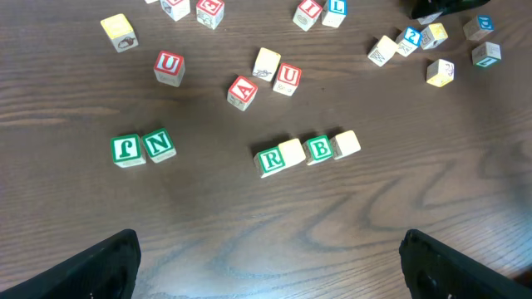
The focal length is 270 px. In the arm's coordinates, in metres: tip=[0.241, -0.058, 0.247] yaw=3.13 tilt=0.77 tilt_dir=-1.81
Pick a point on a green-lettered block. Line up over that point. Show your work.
Green-lettered block: at (158, 144)
Going straight down, the gripper lands at: (222, 234)
Offset right in the image ≈ -0.081 m
Offset up in the image ≈ 0.101 m
Image right, in the arm's axes = (cos(yaw), sin(yaw)) = (cos(3.13), sin(3.13)) = (-1.000, 0.012)
Image up, in the arm's axes = (-sin(yaw), cos(yaw)) = (-0.012, -1.000)
Move = offset right × image right + offset up × image up = -0.081 × (-1.000, 0.012) + 0.101 × (-0.012, -1.000) = (0.080, -0.102) m
Target = tip + move = (0.241, -0.058) + (0.080, -0.102) = (0.321, -0.160) m
Distance to move = √(0.080² + (-0.102)²) = 0.130 m
Lined up already (within 0.02 m)? 0.130 ≥ 0.02, so no
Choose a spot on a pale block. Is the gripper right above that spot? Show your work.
Pale block: at (288, 74)
Going straight down, the gripper lands at: (222, 234)
Offset right in the image ≈ 0.079 m
Offset up in the image ≈ 0.213 m
Image right, in the arm's axes = (cos(yaw), sin(yaw)) = (cos(3.13), sin(3.13)) = (-1.000, 0.012)
Image up, in the arm's axes = (-sin(yaw), cos(yaw)) = (-0.012, -1.000)
Move = offset right × image right + offset up × image up = 0.079 × (-1.000, 0.012) + 0.213 × (-0.012, -1.000) = (-0.082, -0.212) m
Target = tip + move = (0.241, -0.058) + (-0.082, -0.212) = (0.159, -0.270) m
Distance to move = √((-0.082)² + (-0.212)²) = 0.227 m
Lined up (within 0.02 m)? 0.227 ≥ 0.02, so no
